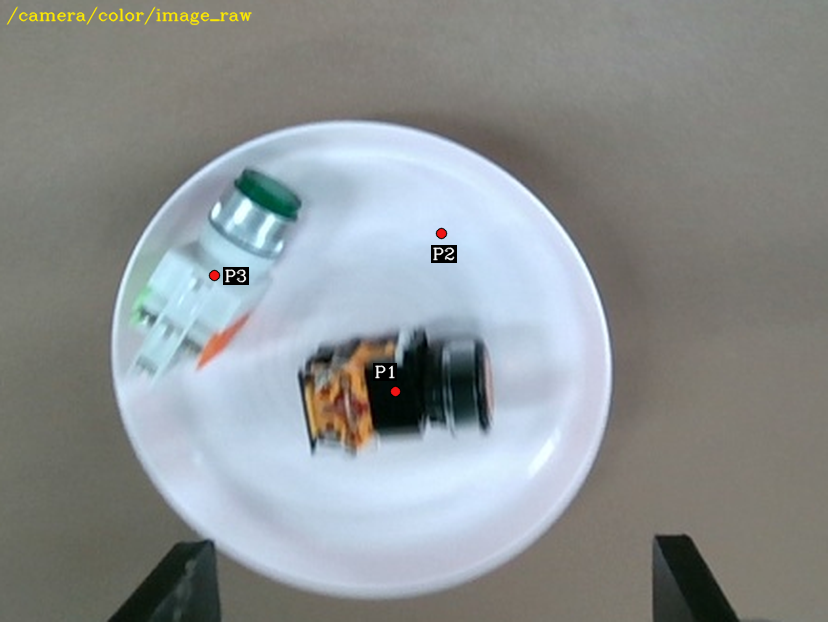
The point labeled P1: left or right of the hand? Left, as far as I can tell.
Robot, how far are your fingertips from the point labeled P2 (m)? About 0.134 m from the point labeled P2.
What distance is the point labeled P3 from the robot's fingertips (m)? roughly 0.134 m
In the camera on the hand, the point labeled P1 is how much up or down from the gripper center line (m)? Jog 0.009 m up.
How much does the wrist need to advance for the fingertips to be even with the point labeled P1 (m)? Looks like 0.101 m.
